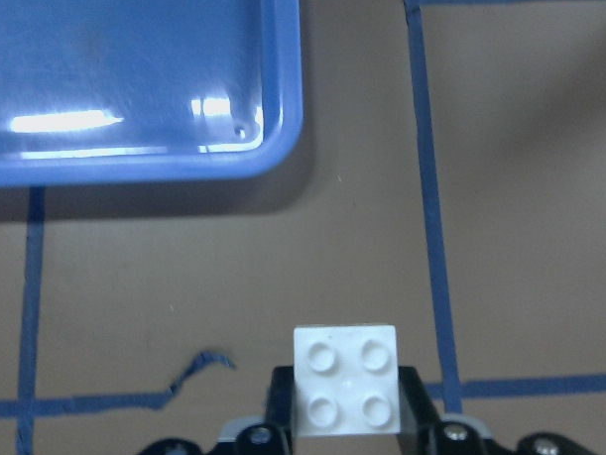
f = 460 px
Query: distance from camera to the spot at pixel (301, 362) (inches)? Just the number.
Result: 5.5
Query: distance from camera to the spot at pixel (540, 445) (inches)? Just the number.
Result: 4.1
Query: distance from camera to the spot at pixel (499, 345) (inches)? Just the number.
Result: 10.1
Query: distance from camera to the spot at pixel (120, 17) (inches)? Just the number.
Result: 12.2
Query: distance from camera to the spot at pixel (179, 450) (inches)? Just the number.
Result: 4.1
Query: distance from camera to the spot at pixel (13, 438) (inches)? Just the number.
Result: 10.2
